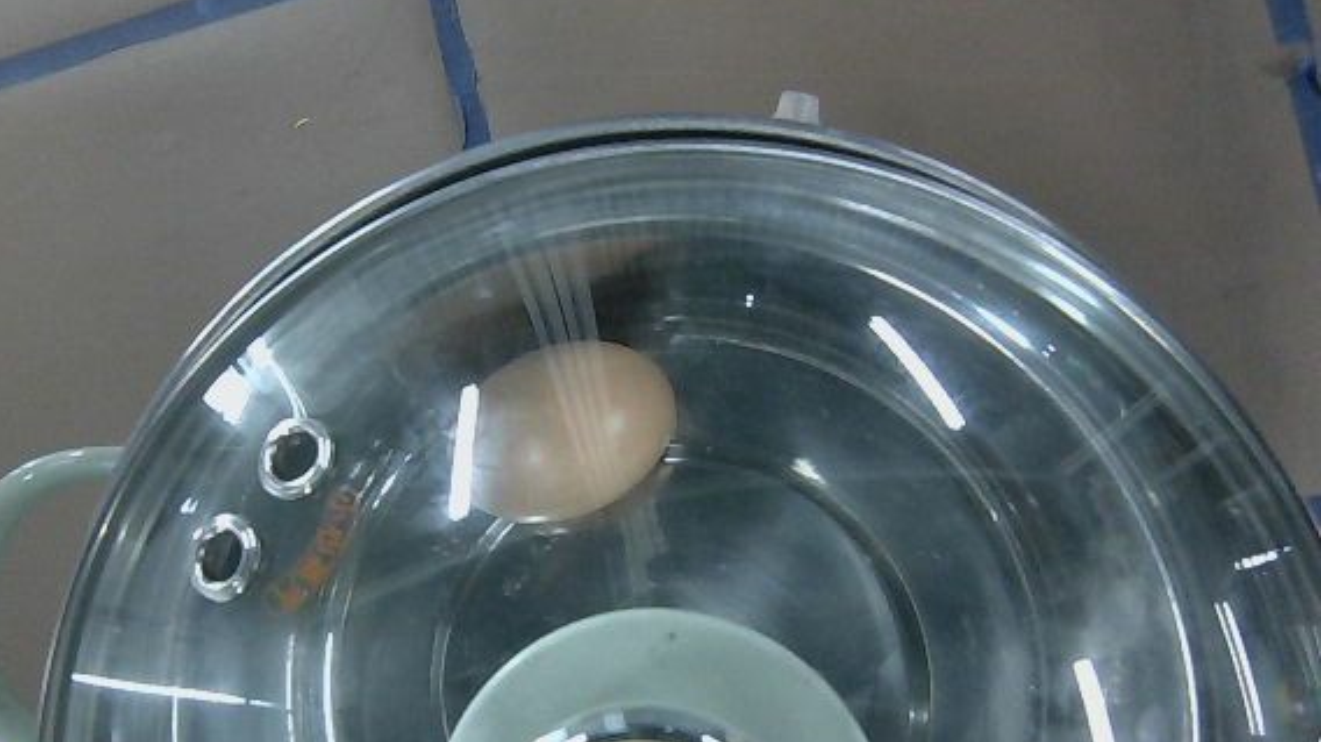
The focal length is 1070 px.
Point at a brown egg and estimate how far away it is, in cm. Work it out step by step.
Position in the image: (580, 412)
Edges: (477, 431), (673, 431)
Size in pixels = 673 - 477 = 196 px
Physical size ≈ 4.9 cm
Distance = focal length × physical size / size in pixels = 1070 × 4.9 / 196 = 26.8 cm
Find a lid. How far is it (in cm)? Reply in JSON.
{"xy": [775, 389], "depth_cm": 26.3}
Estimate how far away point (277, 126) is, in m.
0.345
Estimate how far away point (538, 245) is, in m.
0.219
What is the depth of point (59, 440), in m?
0.353
